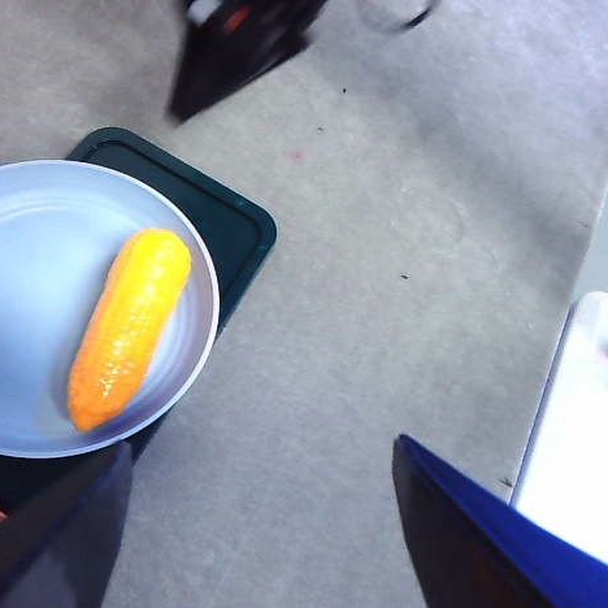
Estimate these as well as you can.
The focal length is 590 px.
From where this photo was taken, how far away is the corn at column 127, row 325? I need it in inches. Roughly is fine.
14

From where this photo was taken, how far away is the white box at column 606, row 430? I need it in inches. Roughly is fine.
17

Does a 1 inch opening suffice to grasp the corn at column 127, row 325 across its width? Reply YES or NO.
NO

How long is the corn at column 127, row 325 at its longest point? I need it in inches. Roughly is fine.
5

